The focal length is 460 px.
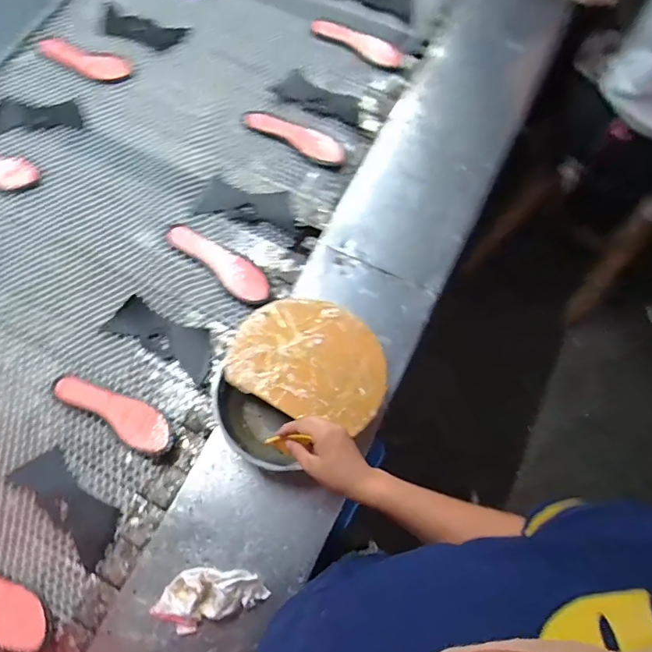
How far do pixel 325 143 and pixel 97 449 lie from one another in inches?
29.82

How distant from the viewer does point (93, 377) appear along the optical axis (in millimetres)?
746

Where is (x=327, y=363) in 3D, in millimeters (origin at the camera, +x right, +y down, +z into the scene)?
(-2, 62, 713)

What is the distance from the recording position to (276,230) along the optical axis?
0.914 meters

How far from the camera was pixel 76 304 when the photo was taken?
32.12 inches

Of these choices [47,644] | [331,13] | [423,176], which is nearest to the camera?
[47,644]

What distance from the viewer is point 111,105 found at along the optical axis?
1037 millimetres

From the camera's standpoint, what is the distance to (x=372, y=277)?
86.6cm

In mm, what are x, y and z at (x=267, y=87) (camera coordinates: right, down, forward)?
(-136, -513, 1075)

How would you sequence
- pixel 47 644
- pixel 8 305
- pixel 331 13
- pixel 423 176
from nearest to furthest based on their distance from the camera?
pixel 47 644, pixel 8 305, pixel 423 176, pixel 331 13

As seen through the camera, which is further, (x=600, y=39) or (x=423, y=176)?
(x=600, y=39)

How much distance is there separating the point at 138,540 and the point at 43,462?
0.208m

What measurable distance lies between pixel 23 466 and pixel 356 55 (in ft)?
3.697

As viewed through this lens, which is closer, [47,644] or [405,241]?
[47,644]

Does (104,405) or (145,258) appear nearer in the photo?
(104,405)

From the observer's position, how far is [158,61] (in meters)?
1.105

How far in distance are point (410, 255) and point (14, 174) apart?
32.21 inches

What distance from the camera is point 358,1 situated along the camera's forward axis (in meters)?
1.263

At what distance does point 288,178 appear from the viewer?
0.976m

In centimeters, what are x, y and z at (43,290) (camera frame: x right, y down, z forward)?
(-53.0, -6.3, 82.1)

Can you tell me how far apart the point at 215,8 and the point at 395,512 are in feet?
4.194

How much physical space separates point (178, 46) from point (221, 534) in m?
1.105

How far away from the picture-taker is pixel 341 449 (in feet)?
1.792
